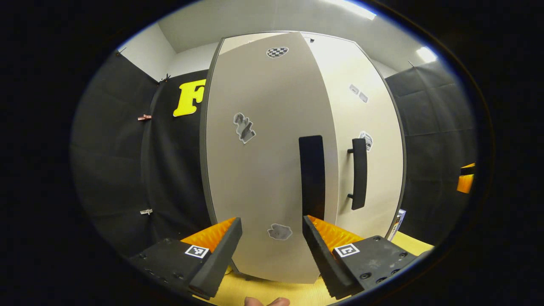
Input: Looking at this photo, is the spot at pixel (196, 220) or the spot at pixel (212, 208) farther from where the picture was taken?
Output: spot at pixel (196, 220)
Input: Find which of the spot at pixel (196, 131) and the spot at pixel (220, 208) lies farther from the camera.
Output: spot at pixel (196, 131)
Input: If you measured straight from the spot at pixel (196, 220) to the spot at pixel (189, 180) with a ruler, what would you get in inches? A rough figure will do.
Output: 12
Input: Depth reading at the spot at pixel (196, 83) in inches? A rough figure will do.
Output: 31
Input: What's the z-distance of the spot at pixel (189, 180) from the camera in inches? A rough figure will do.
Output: 28
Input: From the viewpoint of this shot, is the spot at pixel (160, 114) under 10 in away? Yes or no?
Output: No.
